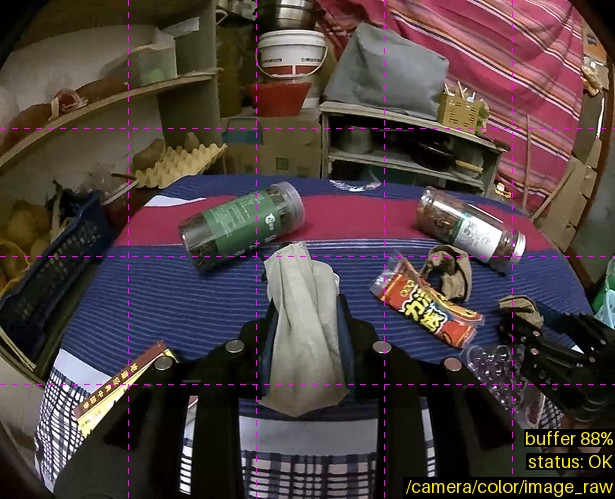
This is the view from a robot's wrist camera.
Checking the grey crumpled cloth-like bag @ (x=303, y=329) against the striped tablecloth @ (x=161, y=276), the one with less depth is the grey crumpled cloth-like bag.
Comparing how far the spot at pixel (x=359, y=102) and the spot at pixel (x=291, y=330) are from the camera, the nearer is the spot at pixel (x=291, y=330).
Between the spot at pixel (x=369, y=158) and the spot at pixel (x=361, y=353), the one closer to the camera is the spot at pixel (x=361, y=353).
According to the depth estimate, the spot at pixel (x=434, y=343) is 0.169 m from the camera.
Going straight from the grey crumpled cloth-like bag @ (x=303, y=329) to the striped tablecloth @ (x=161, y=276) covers 0.200 m.
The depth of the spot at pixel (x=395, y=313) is 0.195 m.
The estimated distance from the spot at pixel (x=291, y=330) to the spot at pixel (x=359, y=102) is 1.008 m.
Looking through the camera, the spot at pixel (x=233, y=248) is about 0.222 m away.
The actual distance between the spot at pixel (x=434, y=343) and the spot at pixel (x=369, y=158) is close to 0.863 m.
